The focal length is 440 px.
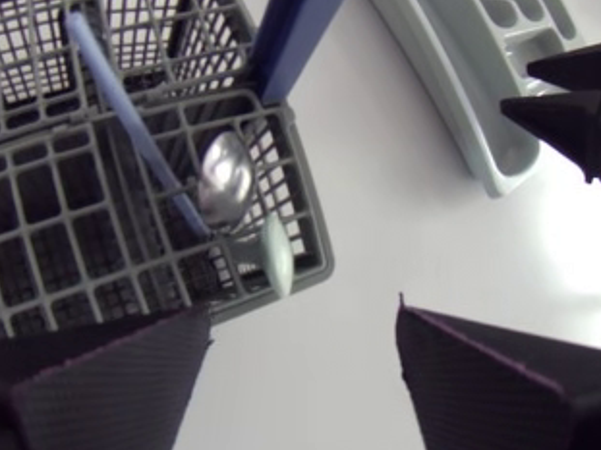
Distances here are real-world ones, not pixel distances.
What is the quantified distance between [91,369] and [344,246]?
23.9 cm

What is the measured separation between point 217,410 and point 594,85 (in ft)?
1.145

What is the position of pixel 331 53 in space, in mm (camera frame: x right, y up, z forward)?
(23, 131, 315)

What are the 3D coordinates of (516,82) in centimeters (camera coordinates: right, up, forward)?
(18.7, 12.2, 33.2)

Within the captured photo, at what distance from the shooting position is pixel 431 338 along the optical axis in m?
0.083

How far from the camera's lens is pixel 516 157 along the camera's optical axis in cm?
35.2

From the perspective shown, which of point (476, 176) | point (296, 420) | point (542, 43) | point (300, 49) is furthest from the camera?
point (542, 43)

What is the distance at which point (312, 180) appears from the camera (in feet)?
0.493

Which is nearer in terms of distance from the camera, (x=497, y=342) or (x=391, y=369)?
(x=497, y=342)

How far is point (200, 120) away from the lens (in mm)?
143

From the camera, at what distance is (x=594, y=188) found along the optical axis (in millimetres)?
422

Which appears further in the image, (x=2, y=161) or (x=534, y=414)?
(x=2, y=161)

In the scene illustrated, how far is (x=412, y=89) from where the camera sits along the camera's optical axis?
338 mm

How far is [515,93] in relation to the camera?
1.105 feet

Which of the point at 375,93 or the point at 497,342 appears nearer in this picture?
the point at 497,342

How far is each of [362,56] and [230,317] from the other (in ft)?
0.856

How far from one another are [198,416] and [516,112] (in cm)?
27.0

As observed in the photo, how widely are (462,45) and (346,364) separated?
291mm

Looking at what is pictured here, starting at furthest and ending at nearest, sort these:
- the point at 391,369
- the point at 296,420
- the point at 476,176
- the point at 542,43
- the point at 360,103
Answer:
1. the point at 542,43
2. the point at 476,176
3. the point at 360,103
4. the point at 391,369
5. the point at 296,420

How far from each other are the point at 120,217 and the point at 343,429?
0.205 m

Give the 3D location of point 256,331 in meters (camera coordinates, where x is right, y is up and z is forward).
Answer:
(-0.026, -0.063, 0.254)

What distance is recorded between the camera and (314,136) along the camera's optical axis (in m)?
0.294

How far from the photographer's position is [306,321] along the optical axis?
267 mm
